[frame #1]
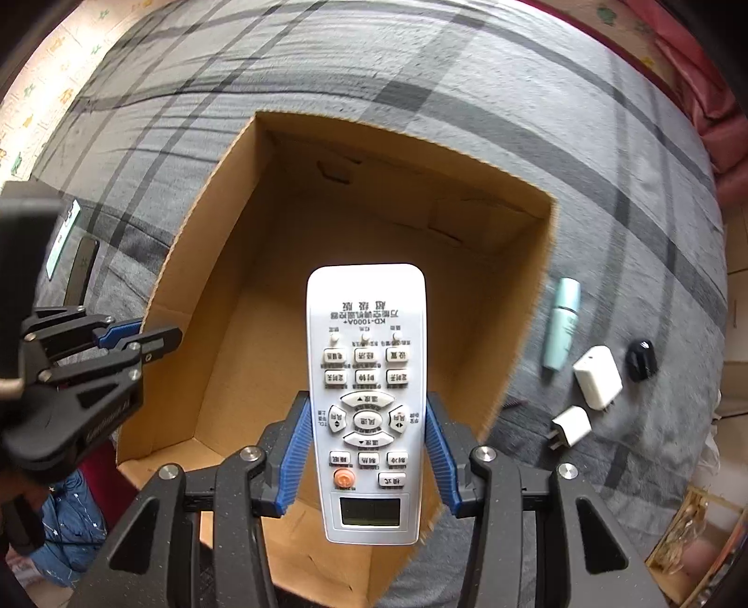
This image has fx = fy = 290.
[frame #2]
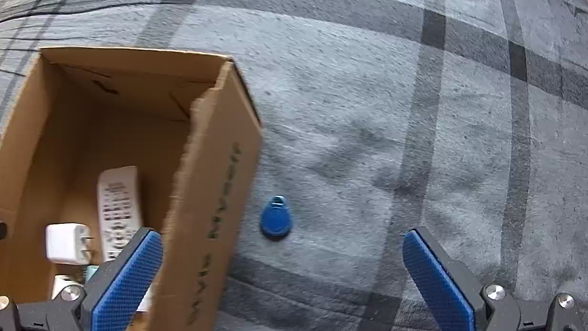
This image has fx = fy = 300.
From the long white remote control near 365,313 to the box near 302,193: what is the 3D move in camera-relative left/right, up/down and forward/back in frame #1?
Left by 6.3 cm, up by 12.4 cm, forward by 14.6 cm

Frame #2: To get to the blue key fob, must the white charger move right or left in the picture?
Right

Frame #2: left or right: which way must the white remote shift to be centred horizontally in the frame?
Right

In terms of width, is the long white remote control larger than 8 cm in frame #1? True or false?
False

